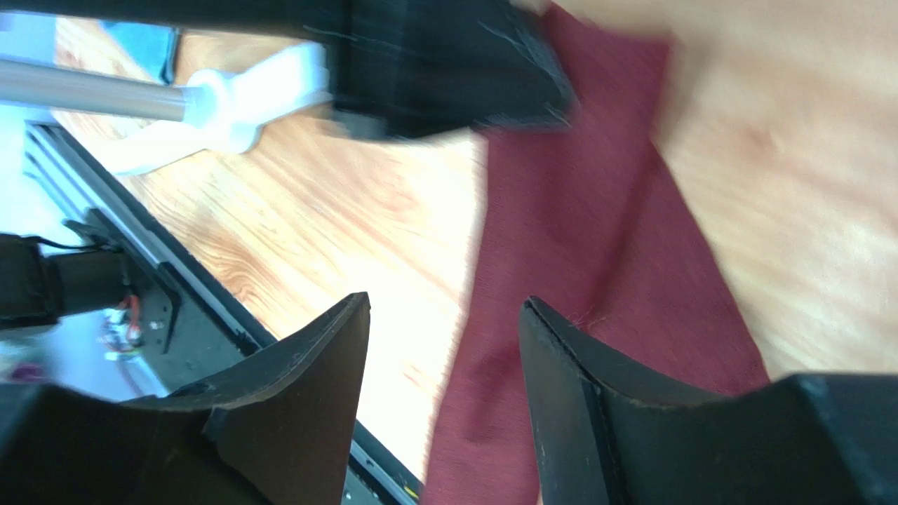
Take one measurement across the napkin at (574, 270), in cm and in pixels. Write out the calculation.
True size: about 12.0 cm
Opposite edges: (479, 253), (734, 300)
Size in pixels = sqrt((734 - 479)^2 + (300 - 253)^2) = 259 px
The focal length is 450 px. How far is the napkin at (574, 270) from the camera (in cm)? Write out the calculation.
Depth = focal length * true size / size in pixels = 450 * 12.0 / 259 = 20.8 cm
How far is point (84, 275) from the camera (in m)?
0.431
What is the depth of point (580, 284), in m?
0.221
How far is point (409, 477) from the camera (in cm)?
30.6
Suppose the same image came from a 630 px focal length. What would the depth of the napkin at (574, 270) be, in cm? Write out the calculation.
Depth = focal length * true size / size in pixels = 630 * 12.0 / 259 = 29.2 cm
